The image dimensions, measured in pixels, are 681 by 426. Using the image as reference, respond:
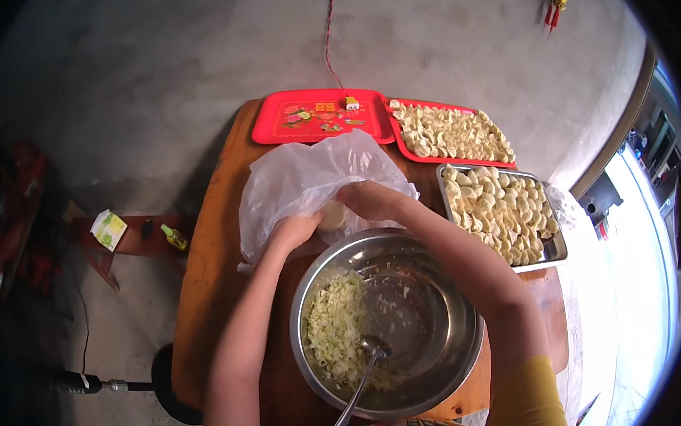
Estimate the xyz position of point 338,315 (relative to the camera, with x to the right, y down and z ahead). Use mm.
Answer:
(-2, 153, 338)

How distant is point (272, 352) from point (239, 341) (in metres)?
0.122

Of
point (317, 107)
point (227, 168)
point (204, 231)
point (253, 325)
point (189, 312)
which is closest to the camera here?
point (253, 325)

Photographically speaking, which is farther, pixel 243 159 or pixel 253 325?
pixel 243 159

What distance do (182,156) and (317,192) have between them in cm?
89.6

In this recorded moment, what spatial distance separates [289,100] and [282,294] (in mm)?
582

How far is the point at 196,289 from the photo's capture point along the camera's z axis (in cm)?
38.1

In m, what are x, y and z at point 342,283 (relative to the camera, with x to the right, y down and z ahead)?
(0.004, 0.112, 0.372)

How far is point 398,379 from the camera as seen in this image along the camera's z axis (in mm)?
299

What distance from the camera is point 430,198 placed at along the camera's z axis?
51.2 cm

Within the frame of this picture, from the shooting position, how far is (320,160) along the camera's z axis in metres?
0.450

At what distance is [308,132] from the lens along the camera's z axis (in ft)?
1.974

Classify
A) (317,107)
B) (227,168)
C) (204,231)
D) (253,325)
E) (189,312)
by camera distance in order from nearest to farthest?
(253,325) → (189,312) → (204,231) → (227,168) → (317,107)

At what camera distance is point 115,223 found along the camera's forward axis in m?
0.597

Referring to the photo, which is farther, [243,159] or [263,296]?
[243,159]

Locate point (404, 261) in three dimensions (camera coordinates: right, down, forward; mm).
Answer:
(113, 83, 403)

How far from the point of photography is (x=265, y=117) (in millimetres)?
623

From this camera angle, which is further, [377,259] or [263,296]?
[377,259]

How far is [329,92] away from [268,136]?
0.258 m

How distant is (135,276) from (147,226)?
593 mm

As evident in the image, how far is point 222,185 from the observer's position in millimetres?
506

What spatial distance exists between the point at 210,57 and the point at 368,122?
55.2 centimetres

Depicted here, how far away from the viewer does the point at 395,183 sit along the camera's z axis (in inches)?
18.03
